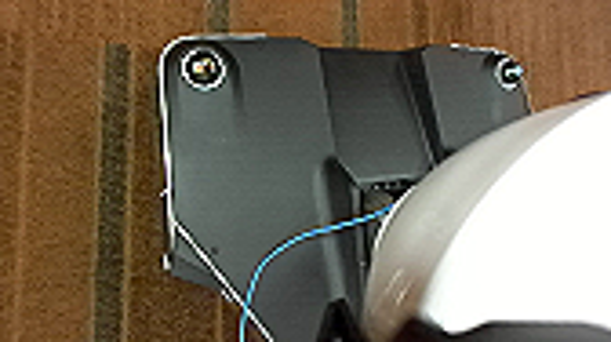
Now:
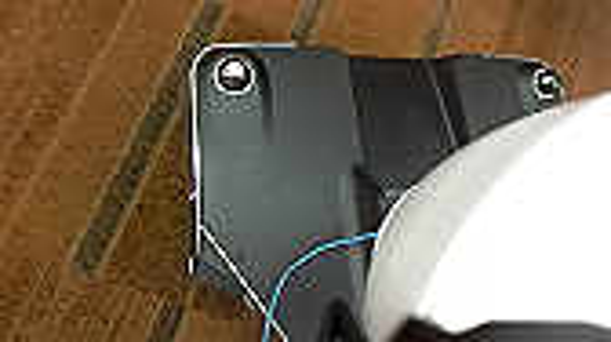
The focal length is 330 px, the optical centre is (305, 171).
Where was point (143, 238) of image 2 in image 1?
[152, 307]
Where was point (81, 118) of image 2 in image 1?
[35, 222]
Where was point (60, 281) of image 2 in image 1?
out of view
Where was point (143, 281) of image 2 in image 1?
out of view
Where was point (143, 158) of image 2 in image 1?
[117, 234]
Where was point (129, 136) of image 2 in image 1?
[92, 220]
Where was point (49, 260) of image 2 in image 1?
out of view
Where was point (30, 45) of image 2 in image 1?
out of view
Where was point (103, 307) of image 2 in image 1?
out of view
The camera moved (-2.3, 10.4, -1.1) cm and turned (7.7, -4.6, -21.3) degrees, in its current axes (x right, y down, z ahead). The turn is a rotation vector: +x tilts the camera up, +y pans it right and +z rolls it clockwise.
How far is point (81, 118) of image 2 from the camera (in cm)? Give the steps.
In image 1: (35, 222)
Lens distortion: small
Without the rotation = (35, 222) rotated by (-7.7, 4.6, 21.3) degrees = (66, 170)
Shift in y = 170 - 118 = 52 px
Pixels from centre = 170 - 171 = -1 px
Depth = (focal length * move down - pixels from centre * move ahead) / shift = (330 * 10.4 - (-1) * (-1.1)) / 52 = (3432 - 1.1) / 52 = 3430.9 / 52 = 66.0 cm
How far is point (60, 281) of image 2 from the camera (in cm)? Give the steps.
In image 1: out of view, so can't triangulate
Estimated depth ≈ 61.8 cm
